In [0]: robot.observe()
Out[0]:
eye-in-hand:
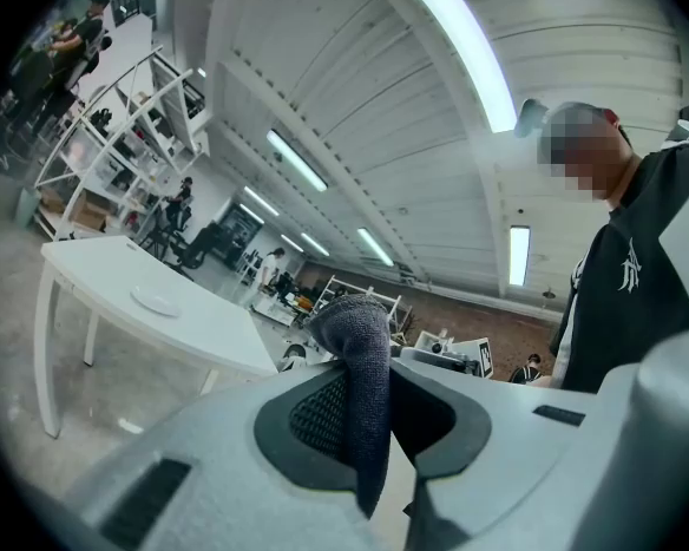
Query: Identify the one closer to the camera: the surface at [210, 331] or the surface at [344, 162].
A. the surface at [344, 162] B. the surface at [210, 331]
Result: B. the surface at [210, 331]
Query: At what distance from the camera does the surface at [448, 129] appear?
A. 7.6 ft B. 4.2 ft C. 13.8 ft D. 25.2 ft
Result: B. 4.2 ft
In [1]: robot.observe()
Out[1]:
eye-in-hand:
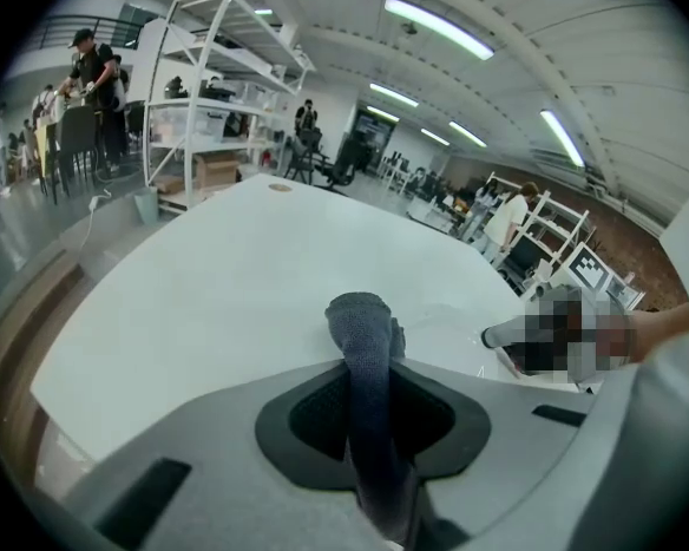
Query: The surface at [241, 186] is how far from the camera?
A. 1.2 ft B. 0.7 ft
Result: A. 1.2 ft
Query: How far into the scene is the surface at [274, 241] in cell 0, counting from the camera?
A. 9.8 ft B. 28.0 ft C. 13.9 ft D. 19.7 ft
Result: D. 19.7 ft
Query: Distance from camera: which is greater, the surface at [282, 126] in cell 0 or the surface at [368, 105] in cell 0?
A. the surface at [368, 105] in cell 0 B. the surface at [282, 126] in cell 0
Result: B. the surface at [282, 126] in cell 0
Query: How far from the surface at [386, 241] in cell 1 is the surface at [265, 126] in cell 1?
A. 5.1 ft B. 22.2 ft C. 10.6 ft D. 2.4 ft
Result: C. 10.6 ft
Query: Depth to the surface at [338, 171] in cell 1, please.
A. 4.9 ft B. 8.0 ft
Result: B. 8.0 ft
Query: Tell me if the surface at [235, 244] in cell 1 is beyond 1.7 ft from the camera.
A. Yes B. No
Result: B. No
